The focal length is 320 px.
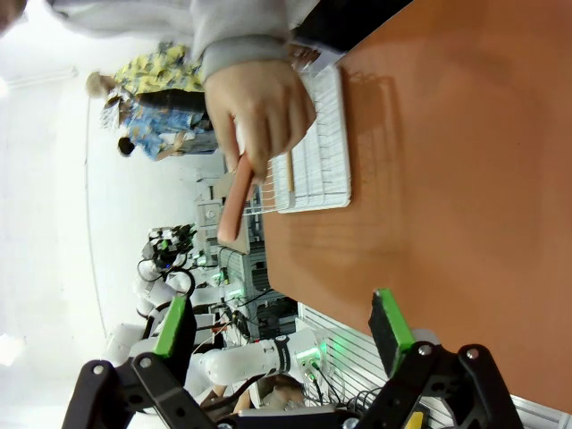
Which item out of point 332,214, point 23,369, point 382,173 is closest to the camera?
point 382,173

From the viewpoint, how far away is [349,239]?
71.0 cm

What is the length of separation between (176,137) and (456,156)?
8.518 ft

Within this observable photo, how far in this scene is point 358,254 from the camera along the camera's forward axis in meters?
0.678

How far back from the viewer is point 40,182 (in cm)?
435.1

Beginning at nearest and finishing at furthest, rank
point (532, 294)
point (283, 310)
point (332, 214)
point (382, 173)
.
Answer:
point (532, 294), point (382, 173), point (332, 214), point (283, 310)

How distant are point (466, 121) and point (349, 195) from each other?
32.5 centimetres

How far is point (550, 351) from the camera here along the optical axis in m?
0.269

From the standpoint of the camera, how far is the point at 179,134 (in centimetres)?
261.6

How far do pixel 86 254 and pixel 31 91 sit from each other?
3.134 meters

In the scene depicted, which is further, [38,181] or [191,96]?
[38,181]

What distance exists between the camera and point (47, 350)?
158.13 inches

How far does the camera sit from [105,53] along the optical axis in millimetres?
4394

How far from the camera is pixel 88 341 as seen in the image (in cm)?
442.6

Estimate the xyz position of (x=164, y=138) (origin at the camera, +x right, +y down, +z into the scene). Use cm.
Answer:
(-104.9, -70.1, 260.6)

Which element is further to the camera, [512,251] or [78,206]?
[78,206]

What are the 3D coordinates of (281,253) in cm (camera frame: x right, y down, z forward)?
(-1.6, 11.5, 112.1)

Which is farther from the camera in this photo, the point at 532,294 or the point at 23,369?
the point at 23,369

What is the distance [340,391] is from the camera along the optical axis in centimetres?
94.4

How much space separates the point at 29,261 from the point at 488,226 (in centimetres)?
586.2

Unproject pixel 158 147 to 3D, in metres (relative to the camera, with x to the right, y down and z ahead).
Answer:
(-1.089, -0.621, 2.591)

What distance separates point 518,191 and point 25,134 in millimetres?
6271

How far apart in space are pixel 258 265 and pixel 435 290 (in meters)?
1.815
